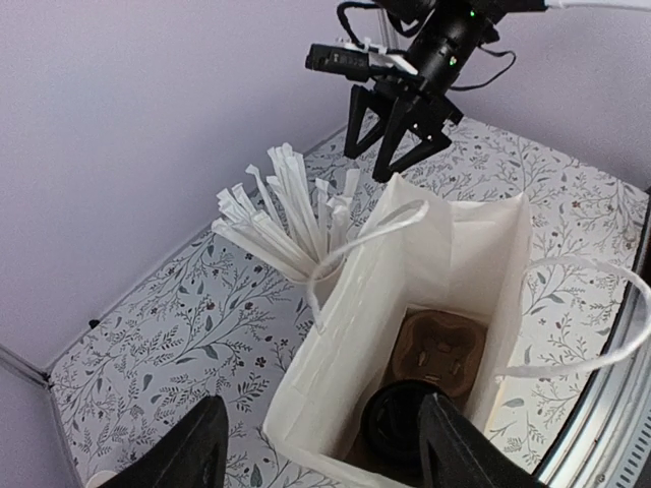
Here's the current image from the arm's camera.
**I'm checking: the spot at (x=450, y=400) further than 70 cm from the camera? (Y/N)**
N.

